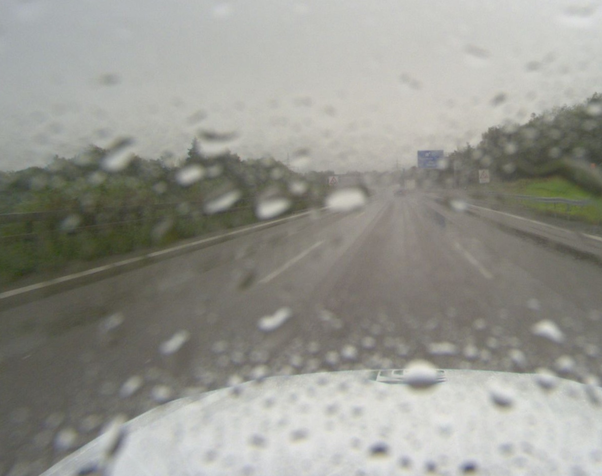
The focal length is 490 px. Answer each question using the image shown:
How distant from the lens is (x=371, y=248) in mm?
12032

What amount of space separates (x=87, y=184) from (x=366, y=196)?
173 ft

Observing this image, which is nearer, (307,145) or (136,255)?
(136,255)

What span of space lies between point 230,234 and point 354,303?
11743mm

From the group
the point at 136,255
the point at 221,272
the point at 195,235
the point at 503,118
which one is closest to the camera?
the point at 221,272

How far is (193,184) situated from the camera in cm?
2118

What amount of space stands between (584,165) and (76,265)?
6879cm

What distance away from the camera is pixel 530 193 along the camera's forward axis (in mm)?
44080

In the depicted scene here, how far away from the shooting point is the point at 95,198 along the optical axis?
43.0 feet

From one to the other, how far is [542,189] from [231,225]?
109ft

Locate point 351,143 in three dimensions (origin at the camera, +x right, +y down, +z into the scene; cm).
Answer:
(693, -1224, 6362)

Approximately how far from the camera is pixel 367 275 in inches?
336

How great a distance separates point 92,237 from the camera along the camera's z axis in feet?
41.5

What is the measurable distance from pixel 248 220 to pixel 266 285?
1541 centimetres

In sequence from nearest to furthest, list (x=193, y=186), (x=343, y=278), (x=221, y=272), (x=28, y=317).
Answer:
(x=28, y=317)
(x=343, y=278)
(x=221, y=272)
(x=193, y=186)

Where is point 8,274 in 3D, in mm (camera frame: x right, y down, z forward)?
(-4909, 547, 9860)

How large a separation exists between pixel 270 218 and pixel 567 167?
56.1m

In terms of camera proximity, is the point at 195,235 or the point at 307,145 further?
the point at 307,145

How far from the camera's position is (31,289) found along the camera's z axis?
9.08 metres

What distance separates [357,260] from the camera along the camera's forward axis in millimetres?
10260

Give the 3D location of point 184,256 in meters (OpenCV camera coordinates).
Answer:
(-2.53, 0.36, 12.15)

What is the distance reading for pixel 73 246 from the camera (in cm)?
1191

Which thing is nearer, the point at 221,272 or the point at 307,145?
the point at 221,272
